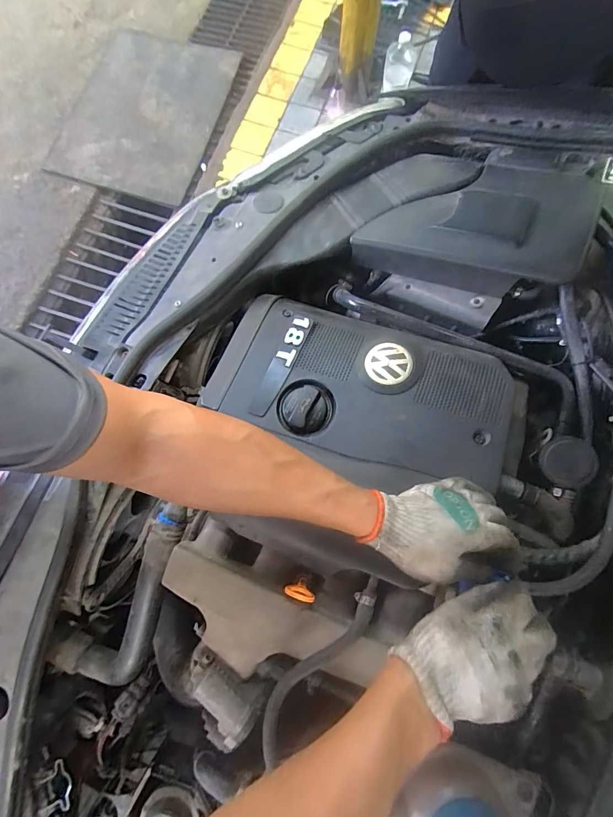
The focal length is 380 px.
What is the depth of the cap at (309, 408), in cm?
52.4
